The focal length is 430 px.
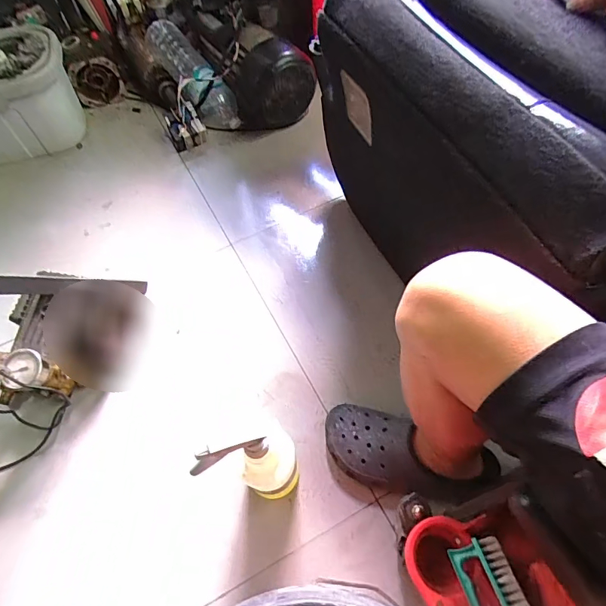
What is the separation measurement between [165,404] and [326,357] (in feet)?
1.047

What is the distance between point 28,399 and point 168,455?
0.942 feet

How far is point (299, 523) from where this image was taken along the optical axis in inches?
27.06

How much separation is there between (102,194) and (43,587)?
80.2 centimetres

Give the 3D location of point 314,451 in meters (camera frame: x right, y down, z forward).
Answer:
(0.020, 0.260, 0.742)

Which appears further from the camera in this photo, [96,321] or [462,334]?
[96,321]

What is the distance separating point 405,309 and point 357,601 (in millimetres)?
243

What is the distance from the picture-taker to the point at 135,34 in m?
1.274

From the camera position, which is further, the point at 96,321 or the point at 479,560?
the point at 96,321

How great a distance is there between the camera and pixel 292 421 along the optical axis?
2.535 ft

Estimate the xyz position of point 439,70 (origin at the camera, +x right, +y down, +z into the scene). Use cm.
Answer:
(15.2, -26.0, 47.6)

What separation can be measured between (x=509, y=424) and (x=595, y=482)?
64 millimetres

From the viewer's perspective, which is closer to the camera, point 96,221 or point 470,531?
point 470,531

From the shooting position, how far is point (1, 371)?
657 millimetres

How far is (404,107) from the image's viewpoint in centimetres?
51.8

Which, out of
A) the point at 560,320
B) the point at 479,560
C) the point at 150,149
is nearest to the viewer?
the point at 560,320

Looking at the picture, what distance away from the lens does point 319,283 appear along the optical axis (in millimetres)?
873

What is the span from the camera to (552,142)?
0.392 metres

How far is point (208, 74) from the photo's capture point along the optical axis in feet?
3.618

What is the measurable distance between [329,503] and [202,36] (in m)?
1.113

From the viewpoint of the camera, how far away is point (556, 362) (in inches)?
12.08

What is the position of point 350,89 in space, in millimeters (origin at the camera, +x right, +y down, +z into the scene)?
(69, -310, 617)

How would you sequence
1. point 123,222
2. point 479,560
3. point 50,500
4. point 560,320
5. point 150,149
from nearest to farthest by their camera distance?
1. point 560,320
2. point 479,560
3. point 50,500
4. point 123,222
5. point 150,149
